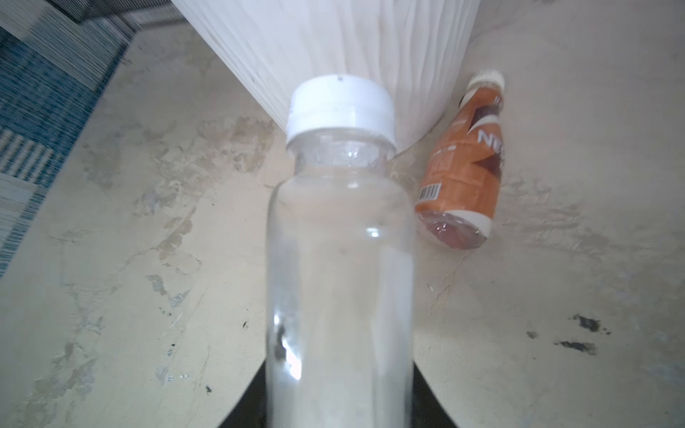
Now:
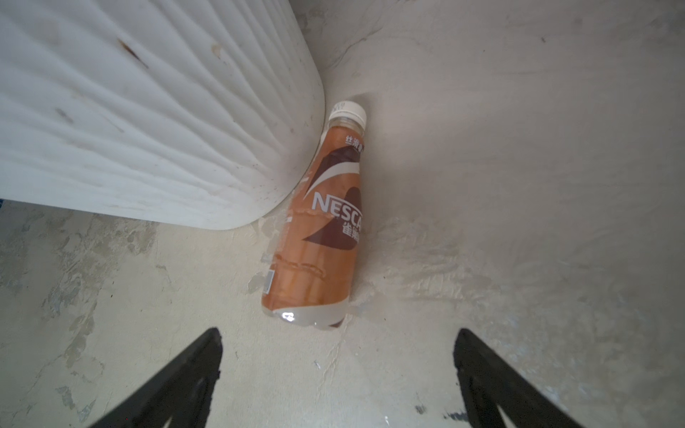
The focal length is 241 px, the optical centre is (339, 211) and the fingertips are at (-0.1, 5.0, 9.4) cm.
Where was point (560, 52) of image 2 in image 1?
out of view
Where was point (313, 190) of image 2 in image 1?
[477, 128]
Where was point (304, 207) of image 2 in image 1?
[469, 140]
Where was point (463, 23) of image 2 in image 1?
[597, 29]
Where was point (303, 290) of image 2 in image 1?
[472, 200]
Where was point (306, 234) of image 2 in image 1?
[474, 159]
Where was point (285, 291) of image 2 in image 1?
[457, 197]
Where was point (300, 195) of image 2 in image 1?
[461, 131]
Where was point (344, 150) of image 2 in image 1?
[493, 107]
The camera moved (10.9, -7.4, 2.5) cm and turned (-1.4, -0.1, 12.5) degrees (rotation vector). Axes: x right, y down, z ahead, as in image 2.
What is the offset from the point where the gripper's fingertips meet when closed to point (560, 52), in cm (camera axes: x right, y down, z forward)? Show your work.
Same point in image 1: out of view, so can't triangulate
Depth by eye: about 18.3 cm
Right of the camera: about 16.9 cm
Down from the camera: about -11.3 cm
Offset = (right, down, depth) - fingertips = (16.9, -11.3, 18.3) - (-0.1, 5.0, 9.4) = (17.0, -16.3, 8.9) cm
Would the fingertips close on that exact spot? no
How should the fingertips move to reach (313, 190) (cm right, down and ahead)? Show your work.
Same point in image 1: (477, 128)
Lens distortion: small
Corrected for the turn = (477, 128) rotated by (1.4, 0.1, -12.5) degrees = (457, 93)
Shift in x = 457 - 313 = 144 px
Pixels from centre = 457 - 339 = 118 px
Depth = (focal length * move right - pixels from centre * move ahead) / shift = (241 * 10.9 - 118 * 2.5) / 144 = (2626.9 - 295) / 144 = 2331.9 / 144 = 16.2 cm
Right of the camera = (x - centre x) * depth / focal length = (313 - 339) * 16.2 / 241 = -1.7 cm
Down from the camera = (y - centre y) * depth / focal length = (190 - 211) * 16.2 / 241 = -1.4 cm
Offset = (right, down, depth) - fingertips = (-1.7, -1.4, 16.2) - (-0.1, 5.0, 9.4) = (-1.6, -6.4, 6.8) cm
Would the fingertips close on that exact spot? no
